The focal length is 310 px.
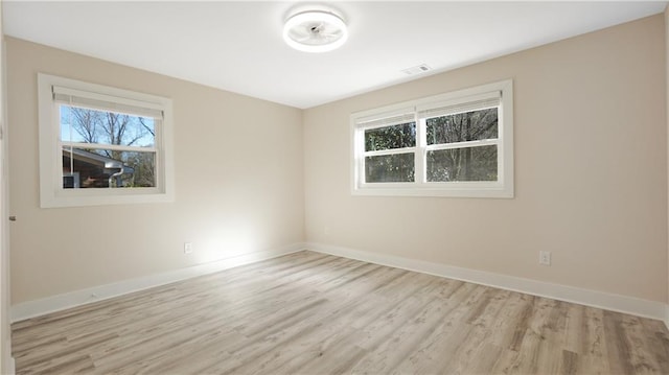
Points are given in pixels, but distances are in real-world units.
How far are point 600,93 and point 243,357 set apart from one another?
3565 millimetres

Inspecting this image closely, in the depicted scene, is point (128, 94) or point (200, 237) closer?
point (128, 94)

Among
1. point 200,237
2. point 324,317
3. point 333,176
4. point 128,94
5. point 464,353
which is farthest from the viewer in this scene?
point 333,176

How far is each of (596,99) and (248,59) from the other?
326 centimetres

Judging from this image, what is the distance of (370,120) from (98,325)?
3.69 metres

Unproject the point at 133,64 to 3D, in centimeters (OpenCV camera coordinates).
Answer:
(-211, -129, 321)

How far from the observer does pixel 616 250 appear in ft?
8.59

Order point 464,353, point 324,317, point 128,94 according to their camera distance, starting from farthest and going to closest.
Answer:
1. point 128,94
2. point 324,317
3. point 464,353

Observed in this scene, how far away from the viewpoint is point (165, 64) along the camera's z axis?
3.24 m

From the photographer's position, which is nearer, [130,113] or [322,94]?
[130,113]

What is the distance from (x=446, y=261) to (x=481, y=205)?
0.78 metres

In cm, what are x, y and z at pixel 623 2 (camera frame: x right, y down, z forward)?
(214, -137, 227)

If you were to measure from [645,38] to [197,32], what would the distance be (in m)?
3.70

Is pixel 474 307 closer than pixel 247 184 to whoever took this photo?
Yes

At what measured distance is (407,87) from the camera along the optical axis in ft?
12.9

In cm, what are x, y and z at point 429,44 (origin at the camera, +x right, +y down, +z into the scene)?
(89, -135, 289)

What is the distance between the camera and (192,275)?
12.2 ft

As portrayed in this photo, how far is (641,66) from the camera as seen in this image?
98.9 inches

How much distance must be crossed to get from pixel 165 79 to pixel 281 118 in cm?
173

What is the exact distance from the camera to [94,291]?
9.87 ft

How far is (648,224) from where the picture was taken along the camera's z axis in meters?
2.49

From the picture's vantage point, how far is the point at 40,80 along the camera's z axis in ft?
9.00

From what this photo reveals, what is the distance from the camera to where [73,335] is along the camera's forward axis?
233 centimetres
